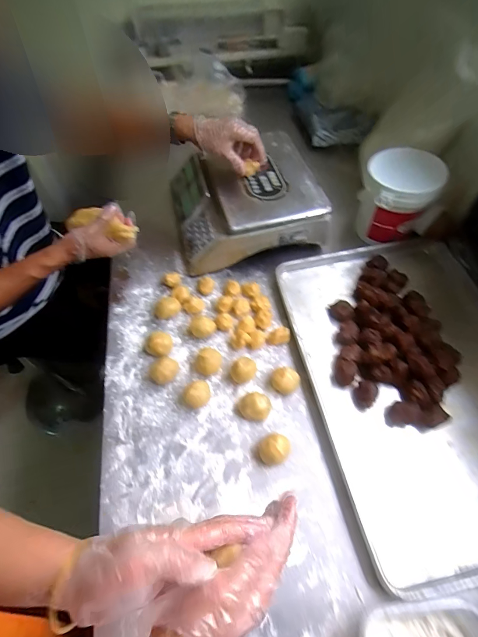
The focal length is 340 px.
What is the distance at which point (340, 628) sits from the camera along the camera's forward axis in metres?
0.45

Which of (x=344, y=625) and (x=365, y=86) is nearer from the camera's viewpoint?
(x=344, y=625)

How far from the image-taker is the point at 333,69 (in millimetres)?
1001

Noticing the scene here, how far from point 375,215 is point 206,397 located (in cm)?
54.1

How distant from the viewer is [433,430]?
1.920 feet

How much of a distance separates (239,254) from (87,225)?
0.31 metres

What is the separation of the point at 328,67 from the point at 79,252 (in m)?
0.93

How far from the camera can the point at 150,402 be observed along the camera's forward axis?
24.25 inches

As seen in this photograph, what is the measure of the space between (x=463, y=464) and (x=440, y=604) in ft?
0.70

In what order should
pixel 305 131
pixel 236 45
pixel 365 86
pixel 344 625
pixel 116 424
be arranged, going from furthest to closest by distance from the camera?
pixel 236 45
pixel 305 131
pixel 365 86
pixel 116 424
pixel 344 625

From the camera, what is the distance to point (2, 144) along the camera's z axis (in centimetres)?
77.3

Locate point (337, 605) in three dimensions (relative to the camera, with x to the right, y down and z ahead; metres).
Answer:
(0.136, 0.396, 0.464)

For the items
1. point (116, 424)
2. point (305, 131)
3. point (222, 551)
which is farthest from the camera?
point (305, 131)

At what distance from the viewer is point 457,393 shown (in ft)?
2.00

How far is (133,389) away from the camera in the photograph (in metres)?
0.63

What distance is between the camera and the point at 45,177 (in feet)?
4.40

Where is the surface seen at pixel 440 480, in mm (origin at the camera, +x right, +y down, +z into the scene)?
(332, 267, 554)

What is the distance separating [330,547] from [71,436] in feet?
4.04

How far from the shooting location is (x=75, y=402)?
137.9cm

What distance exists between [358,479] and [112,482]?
1.341 ft

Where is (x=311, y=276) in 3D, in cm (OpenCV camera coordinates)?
(16.4, -9.4, 76.0)

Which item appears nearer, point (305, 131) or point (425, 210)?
point (425, 210)

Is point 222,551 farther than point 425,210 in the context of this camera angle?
No
